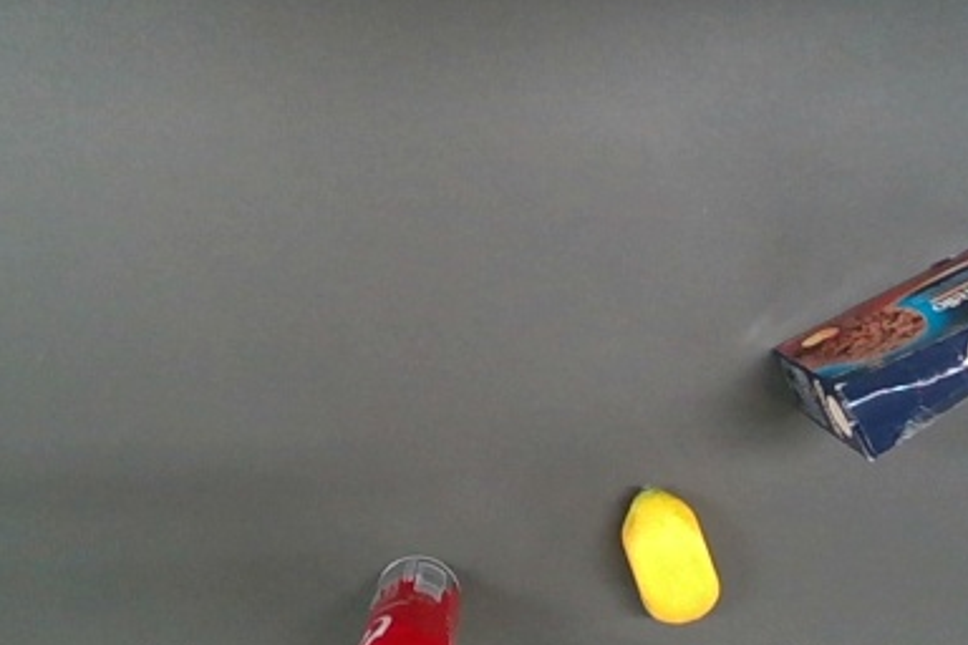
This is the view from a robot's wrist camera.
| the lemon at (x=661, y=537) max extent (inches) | 3.3 |
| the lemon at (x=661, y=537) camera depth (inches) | 22.4 |
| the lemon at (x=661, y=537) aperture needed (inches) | 1.8 |
